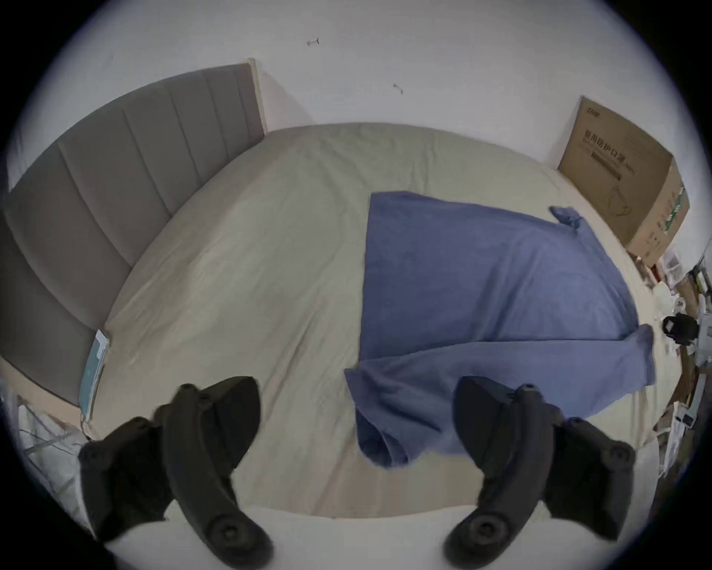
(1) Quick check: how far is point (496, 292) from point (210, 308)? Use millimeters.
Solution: roughly 363 millimeters
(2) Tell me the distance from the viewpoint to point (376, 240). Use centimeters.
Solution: Roughly 28.2 centimeters.
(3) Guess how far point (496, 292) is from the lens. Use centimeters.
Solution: The depth is 23.2 centimeters.
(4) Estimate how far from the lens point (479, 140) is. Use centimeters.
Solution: I'd say 67.0 centimeters.
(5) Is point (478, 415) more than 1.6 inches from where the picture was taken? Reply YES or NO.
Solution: YES.
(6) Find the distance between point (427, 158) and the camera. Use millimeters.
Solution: Its depth is about 467 millimeters.
